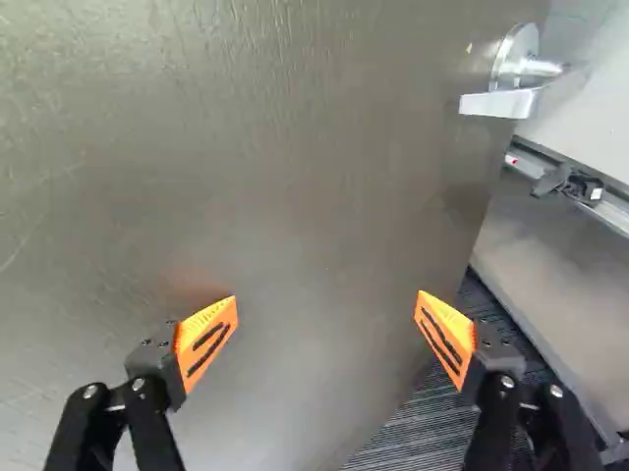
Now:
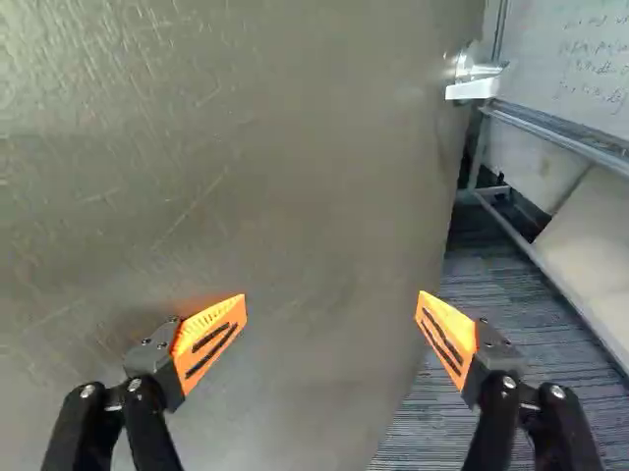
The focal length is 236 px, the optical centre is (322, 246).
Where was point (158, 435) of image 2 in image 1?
on the gripper
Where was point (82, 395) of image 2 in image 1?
on the gripper
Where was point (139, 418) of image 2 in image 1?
on the gripper
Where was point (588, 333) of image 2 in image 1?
[480, 282]
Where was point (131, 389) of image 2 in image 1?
on the gripper
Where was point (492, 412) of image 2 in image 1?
on the gripper
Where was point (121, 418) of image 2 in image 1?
on the gripper
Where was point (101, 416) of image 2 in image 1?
on the gripper
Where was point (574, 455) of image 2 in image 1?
on the gripper
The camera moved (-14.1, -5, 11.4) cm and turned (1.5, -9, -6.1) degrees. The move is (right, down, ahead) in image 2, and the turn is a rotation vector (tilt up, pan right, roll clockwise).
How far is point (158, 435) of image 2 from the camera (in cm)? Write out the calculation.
Same point in image 1: it moves with the camera, so can't triangulate
Estimated depth ~ 8.5 cm
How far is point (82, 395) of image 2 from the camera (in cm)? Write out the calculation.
Same point in image 1: it moves with the camera, so can't triangulate
Estimated depth ~ 9.9 cm
